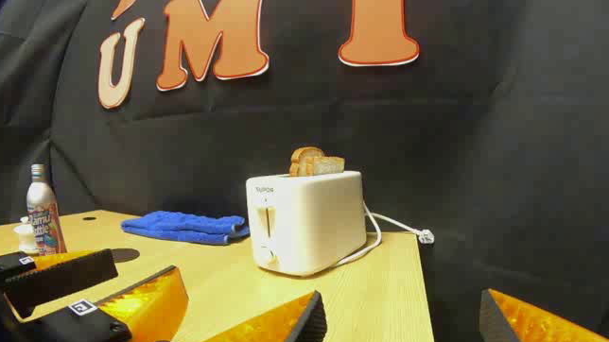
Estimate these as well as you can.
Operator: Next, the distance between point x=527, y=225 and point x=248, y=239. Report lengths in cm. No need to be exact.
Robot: 59 centimeters
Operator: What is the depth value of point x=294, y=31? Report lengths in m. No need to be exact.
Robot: 0.60 meters
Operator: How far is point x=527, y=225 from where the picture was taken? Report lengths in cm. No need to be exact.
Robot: 46 centimeters
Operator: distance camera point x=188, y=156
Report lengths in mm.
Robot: 720 millimeters
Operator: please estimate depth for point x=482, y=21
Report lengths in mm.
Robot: 455 millimeters
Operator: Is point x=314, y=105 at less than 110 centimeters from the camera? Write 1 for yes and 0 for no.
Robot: 1
